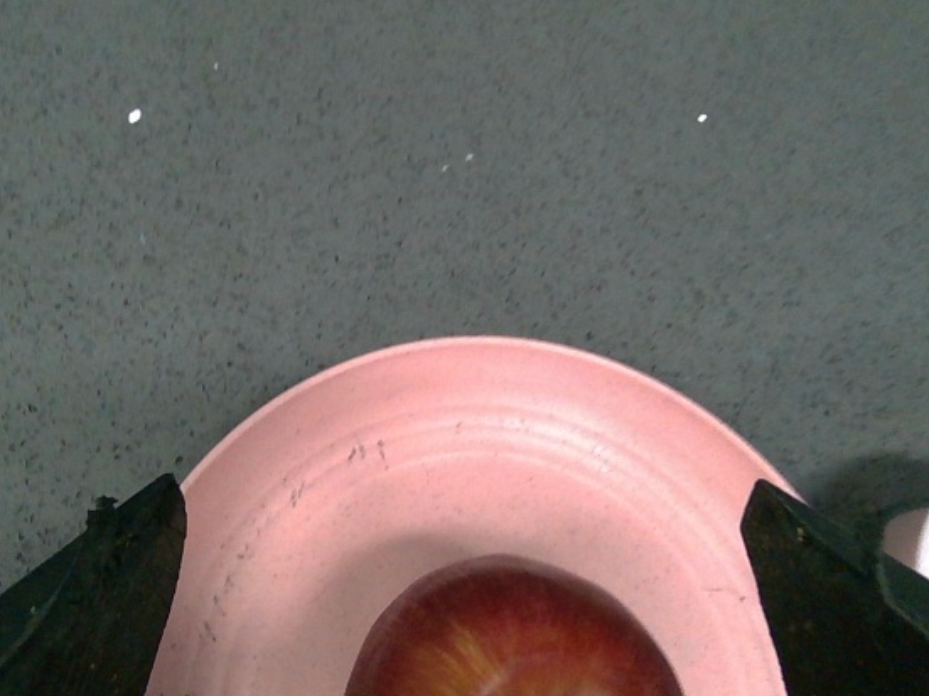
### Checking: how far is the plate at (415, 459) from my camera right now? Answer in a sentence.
The plate at (415, 459) lies at roughly 22.1 cm from the camera.

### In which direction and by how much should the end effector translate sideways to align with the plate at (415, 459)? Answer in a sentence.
To line the gripper up with the plate at (415, 459), it needs to move 0.4 cm to the left.

